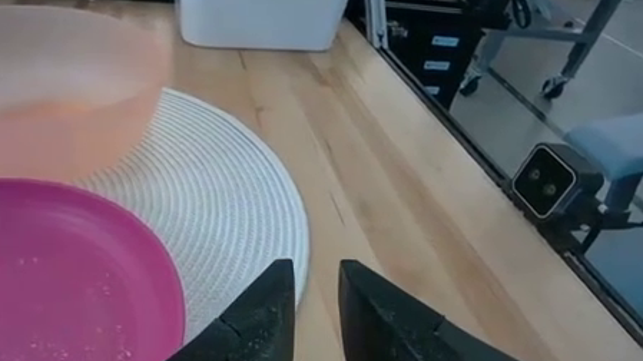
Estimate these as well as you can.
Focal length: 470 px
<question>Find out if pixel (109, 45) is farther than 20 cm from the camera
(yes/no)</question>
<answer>yes</answer>
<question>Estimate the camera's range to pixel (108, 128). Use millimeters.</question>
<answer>275 mm</answer>
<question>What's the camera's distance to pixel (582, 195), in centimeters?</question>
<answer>34.3 cm</answer>
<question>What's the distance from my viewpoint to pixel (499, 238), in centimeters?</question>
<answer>34.8 cm</answer>
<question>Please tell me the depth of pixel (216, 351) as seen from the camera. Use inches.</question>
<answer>2.4 in</answer>
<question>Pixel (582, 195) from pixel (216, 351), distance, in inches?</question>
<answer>13.5 in</answer>
